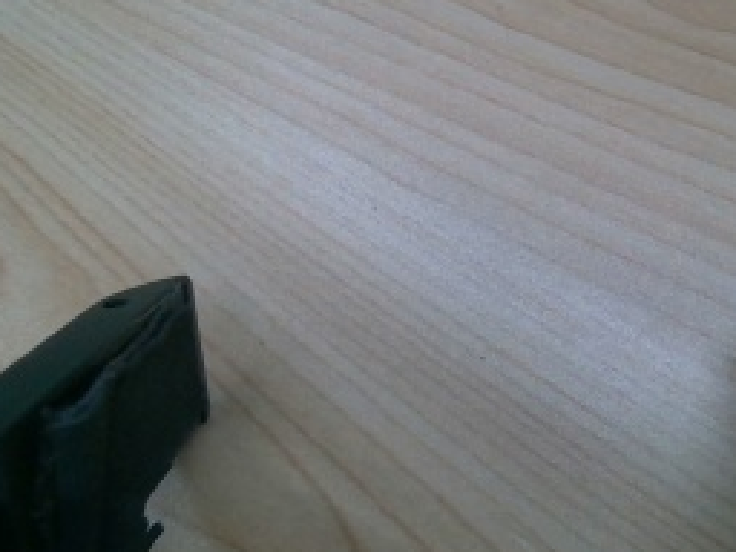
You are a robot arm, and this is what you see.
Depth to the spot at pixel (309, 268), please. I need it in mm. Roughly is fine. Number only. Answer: 107
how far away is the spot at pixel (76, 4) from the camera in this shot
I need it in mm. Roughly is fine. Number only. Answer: 141
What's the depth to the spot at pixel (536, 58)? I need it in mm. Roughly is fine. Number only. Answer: 120
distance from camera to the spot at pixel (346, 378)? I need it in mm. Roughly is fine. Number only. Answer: 98
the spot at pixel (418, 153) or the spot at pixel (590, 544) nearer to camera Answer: spot at pixel (590, 544)
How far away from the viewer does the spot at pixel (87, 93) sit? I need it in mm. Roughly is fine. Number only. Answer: 129
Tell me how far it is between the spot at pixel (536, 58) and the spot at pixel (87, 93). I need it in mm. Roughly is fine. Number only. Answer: 89
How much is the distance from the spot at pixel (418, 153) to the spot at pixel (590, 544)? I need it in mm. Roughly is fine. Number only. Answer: 70
